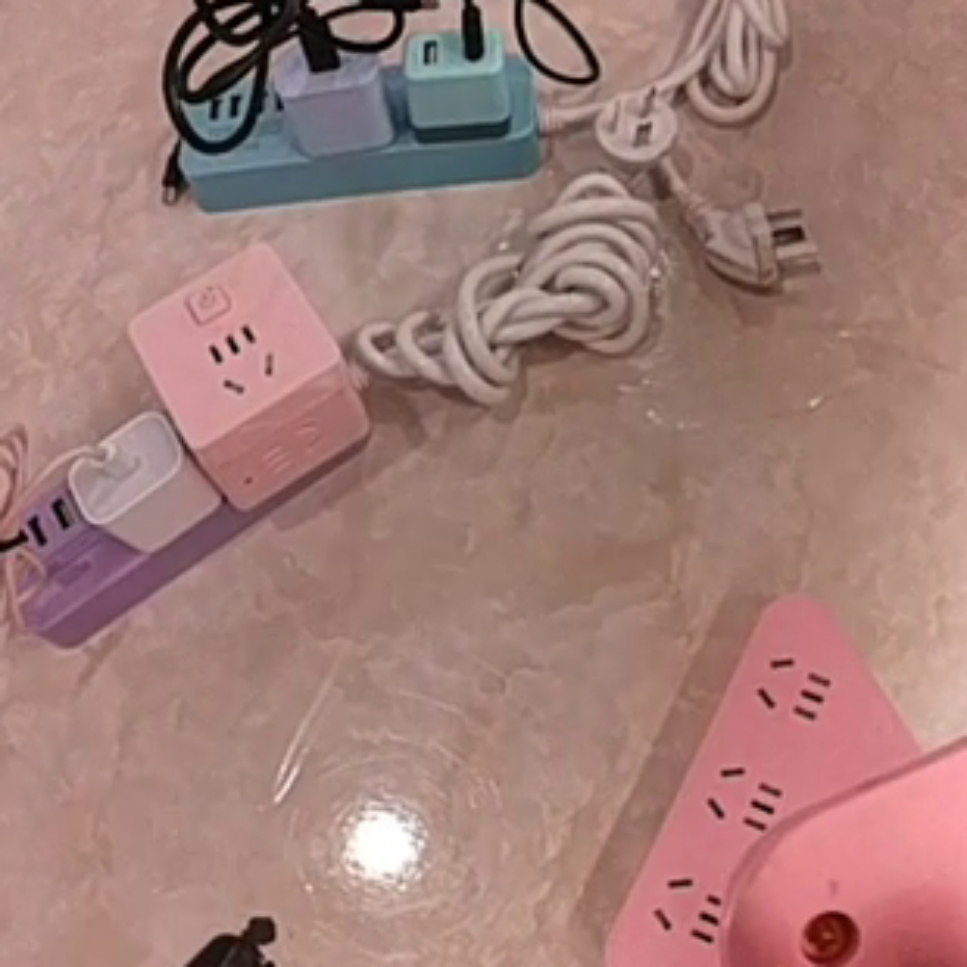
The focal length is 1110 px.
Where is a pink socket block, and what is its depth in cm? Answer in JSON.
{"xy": [235, 347], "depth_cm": 34.9}
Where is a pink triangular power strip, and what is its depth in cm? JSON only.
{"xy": [806, 728], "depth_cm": 36.4}
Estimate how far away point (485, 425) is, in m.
0.44
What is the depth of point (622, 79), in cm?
50.3
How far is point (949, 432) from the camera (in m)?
0.44
